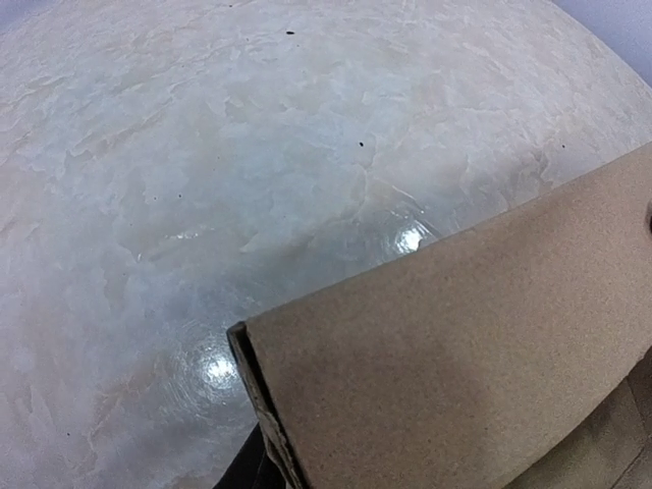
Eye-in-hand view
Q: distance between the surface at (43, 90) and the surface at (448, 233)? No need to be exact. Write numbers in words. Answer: Thirty-two centimetres.
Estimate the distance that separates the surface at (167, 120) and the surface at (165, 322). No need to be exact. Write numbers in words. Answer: Thirteen centimetres.
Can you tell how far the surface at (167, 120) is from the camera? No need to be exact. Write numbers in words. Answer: Twenty centimetres.
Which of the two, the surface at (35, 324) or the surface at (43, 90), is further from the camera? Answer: The surface at (43, 90).
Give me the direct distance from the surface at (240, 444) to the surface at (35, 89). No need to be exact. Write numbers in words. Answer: Thirty-one centimetres.
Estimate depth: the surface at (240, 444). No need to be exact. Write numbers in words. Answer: Thirteen centimetres.
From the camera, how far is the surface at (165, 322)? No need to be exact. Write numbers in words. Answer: Fifteen centimetres.
